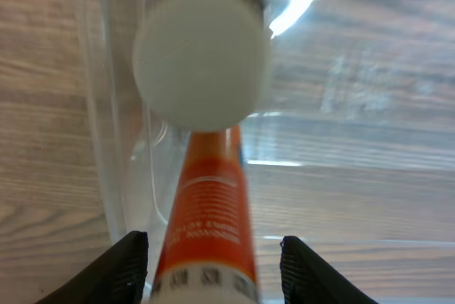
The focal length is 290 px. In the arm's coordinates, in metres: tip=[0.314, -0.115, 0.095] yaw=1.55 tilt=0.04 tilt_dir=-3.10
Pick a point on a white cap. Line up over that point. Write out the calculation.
White cap: pixel (200, 51)
Where the gripper would land: (212, 133)
Error right in the picture ≈ -0.002 m
Error up in the picture ≈ 0.063 m
Picture right, in the arm's axes = (cos(yaw), sin(yaw)) = (cos(1.55), sin(1.55)) = (0.021, 1.000)
Picture up, in the arm's axes = (-sin(yaw), cos(yaw)) = (-1.000, 0.021)
Move = error right × picture right + error up × picture up = -0.002 × (0.021, 1.000) + 0.063 × (-1.000, 0.021) = (-0.063, -0.001) m
Goal = tip + move = (0.314, -0.115) + (-0.063, -0.001) = (0.251, -0.116) m
Length of the move = √((-0.063)² + (-0.001)²) = 0.063 m
Lined up to begin with (within 0.02 m)? 0.063 ≥ 0.02, so no
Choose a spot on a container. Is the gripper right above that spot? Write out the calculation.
Container: pixel (369, 134)
Where the gripper would land: (212, 133)
Error right in the picture ≈ 0.101 m
Error up in the picture ≈ 0.001 m
Picture right, in the arm's axes = (cos(yaw), sin(yaw)) = (cos(1.55), sin(1.55)) = (0.021, 1.000)
Picture up, in the arm's axes = (-sin(yaw), cos(yaw)) = (-1.000, 0.021)
Move = error right × picture right + error up × picture up = 0.101 × (0.021, 1.000) + 0.001 × (-1.000, 0.021) = (0.001, 0.101) m
Goal = tip + move = (0.314, -0.115) + (0.001, 0.101) = (0.315, -0.014) m
Length of the move = √(0.001² + 0.101²) = 0.101 m
Lined up (within 0.02 m)? 0.101 ≥ 0.02, so no
